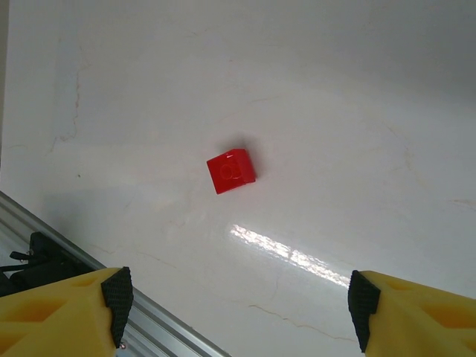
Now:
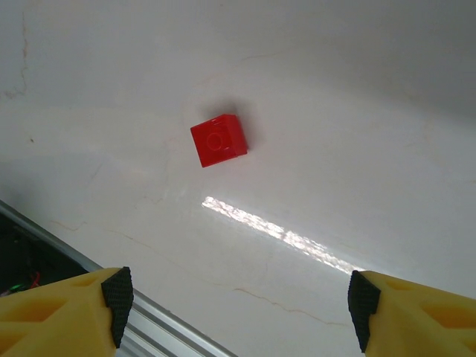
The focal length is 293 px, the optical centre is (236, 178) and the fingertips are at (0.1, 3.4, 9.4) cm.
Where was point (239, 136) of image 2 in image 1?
[248, 167]
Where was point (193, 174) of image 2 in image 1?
[210, 200]
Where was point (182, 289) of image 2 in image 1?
[203, 306]
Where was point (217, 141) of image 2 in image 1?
[229, 172]
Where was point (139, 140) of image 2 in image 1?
[166, 172]
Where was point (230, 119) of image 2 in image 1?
[240, 152]
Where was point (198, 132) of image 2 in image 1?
[213, 164]
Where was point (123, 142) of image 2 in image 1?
[152, 174]
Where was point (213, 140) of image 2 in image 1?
[225, 171]
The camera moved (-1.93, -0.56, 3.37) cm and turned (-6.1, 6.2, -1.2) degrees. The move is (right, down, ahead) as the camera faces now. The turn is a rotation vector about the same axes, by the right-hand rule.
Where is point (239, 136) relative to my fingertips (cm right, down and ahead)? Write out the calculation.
Match in image 1: (248, 167)
Lens distortion: small
Corrected for the turn = (248, 167) rotated by (6.1, -6.2, 1.2) degrees = (217, 135)
Disparity in x = 217 − 239 = -22 px
Pixels from centre = 217 − 236 = -19 px
Depth = (focal length × move right − pixels from centre × move ahead) ÷ disparity = (293 × (-1.93) − (-19) × 3.37) ÷ (-22) = (-565.49 − (-64.03)) ÷ (-22) = -501.46 ÷ (-22) = 22.8 cm
Right of the camera = (x − centre x) × depth ÷ focal length = (239 − 236) × 22.8 ÷ 293 = 0.2 cm
Down from the camera = (y − centre y) × depth ÷ focal length = (136 − 178) × 22.8 ÷ 293 = -3.3 cm
Offset = (right, down, depth) − fingertips = (0.2, -3.3, 22.8) − (0.1, 3.4, 9.4) = (0.1, -6.7, 13.4) cm
Would the fingertips close on that exact spot? no
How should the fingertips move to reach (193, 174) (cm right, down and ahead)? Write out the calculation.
Match in image 1: (210, 200)
Lens distortion: small
Corrected for the turn = (210, 200) rotated by (6.1, -6.2, 1.2) degrees = (178, 168)
Disparity in x = 178 − 193 = -15 px
Pixels from centre = 178 − 236 = -58 px
Depth = (focal length × move right − pixels from centre × move ahead) ÷ disparity = (293 × (-1.93) − (-58) × 3.37) ÷ (-15) = (-565.49 − (-195.46)) ÷ (-15) = -370.03 ÷ (-15) = 24.7 cm
Right of the camera = (x − centre x) × depth ÷ focal length = (193 − 236) × 24.7 ÷ 293 = -3.6 cm
Down from the camera = (y − centre y) × depth ÷ focal length = (174 − 178) × 24.7 ÷ 293 = -0.3 cm
Offset = (right, down, depth) − fingertips = (-3.6, -0.3, 24.7) − (0.1, 3.4, 9.4) = (-3.7, -3.7, 15.3) cm
Would the fingertips close on that exact spot? no
